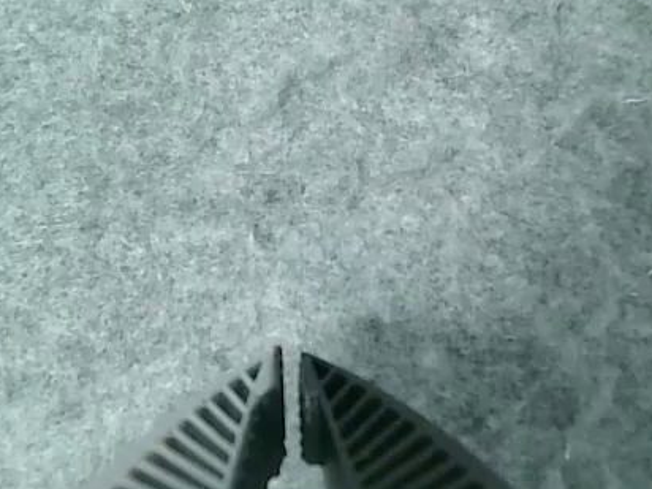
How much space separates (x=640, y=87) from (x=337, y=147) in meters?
0.070

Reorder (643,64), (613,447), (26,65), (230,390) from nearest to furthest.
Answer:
(230,390) → (613,447) → (643,64) → (26,65)

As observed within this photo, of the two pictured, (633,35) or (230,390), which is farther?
(633,35)

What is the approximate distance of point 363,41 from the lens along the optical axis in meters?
0.173

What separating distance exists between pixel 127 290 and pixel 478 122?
89 mm

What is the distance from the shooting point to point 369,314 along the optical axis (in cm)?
15.5

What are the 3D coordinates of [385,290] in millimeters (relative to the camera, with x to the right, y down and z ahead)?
(13, 10, 156)

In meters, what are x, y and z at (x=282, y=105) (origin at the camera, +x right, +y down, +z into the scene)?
(-0.010, -0.033, 0.171)

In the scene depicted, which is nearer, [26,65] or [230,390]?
[230,390]

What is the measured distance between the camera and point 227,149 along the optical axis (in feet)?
0.557

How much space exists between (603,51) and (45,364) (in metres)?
0.146

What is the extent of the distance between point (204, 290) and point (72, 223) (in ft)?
0.121

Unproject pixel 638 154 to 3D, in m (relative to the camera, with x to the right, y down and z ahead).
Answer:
(0.069, -0.020, 0.158)

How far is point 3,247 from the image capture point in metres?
0.171

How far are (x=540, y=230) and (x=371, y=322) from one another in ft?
0.138

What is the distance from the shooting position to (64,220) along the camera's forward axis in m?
0.170

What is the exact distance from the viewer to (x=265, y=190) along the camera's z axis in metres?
0.166

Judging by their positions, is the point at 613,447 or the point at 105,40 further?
the point at 105,40

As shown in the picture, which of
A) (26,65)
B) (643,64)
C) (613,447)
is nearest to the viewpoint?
(613,447)

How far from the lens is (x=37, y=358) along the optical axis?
0.162m

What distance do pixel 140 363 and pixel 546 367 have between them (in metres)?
0.088

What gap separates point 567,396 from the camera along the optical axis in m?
0.146

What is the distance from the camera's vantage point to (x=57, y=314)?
0.164 meters
